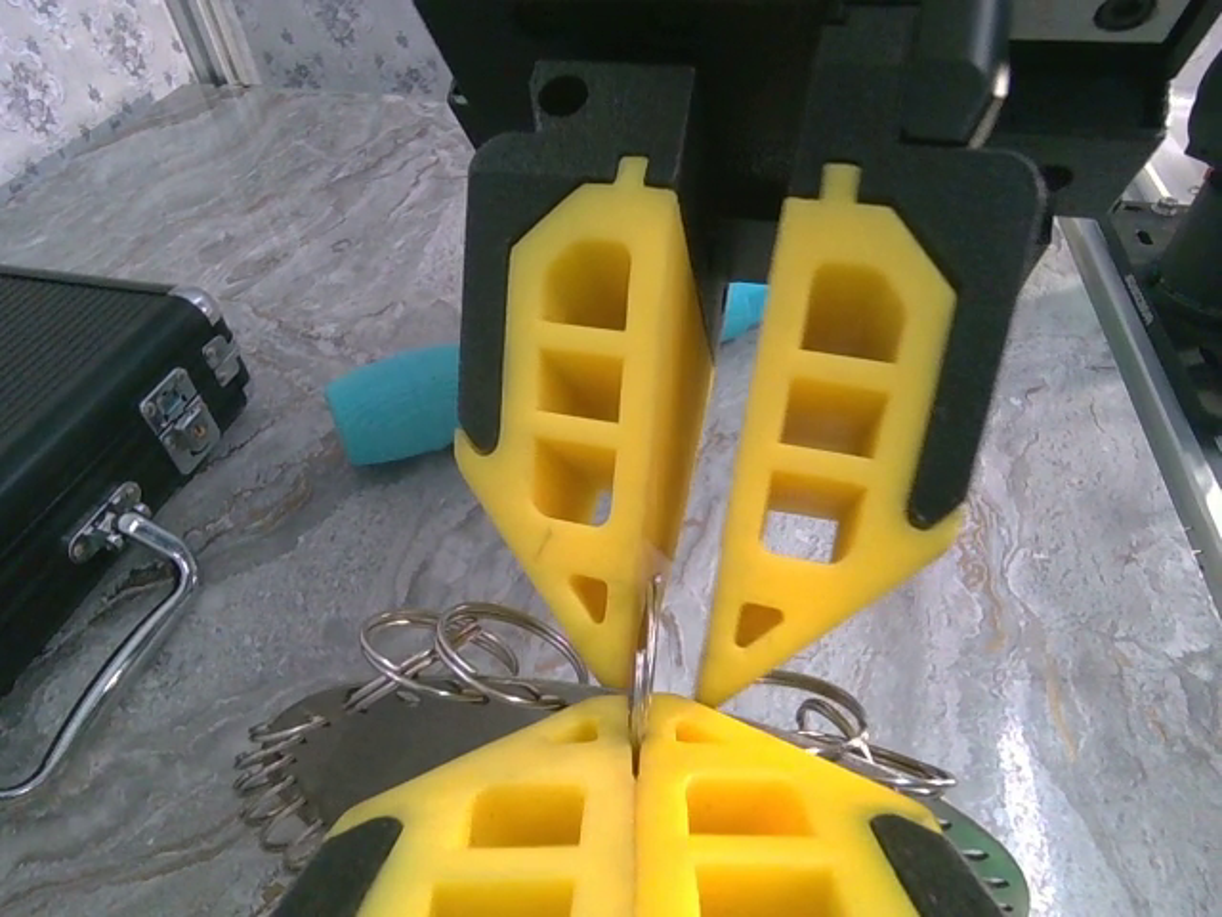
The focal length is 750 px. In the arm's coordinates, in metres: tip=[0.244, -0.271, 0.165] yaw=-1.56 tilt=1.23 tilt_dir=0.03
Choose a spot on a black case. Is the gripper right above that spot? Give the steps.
Black case: at (125, 377)
Spot straight below the gripper: below the picture
Gap right in the picture ≈ -0.199 m
Gap up in the picture ≈ 0.180 m
Picture right, in the arm's axes = (cos(yaw), sin(yaw)) = (cos(-1.56), sin(-1.56)) = (0.011, -1.000)
Picture up, in the arm's axes = (-sin(yaw), cos(yaw)) = (1.000, 0.011)
Move = gap right · picture right + gap up · picture up = -0.199 · (0.011, -1.000) + 0.180 · (1.000, 0.011) = (0.178, 0.201) m
New position = tip + move = (0.244, -0.271) + (0.178, 0.201) = (0.422, -0.070) m
Length of the move = √(0.178² + 0.201²) = 0.268 m
Lined up (within 0.02 m)? 0.268 ≥ 0.02, so no
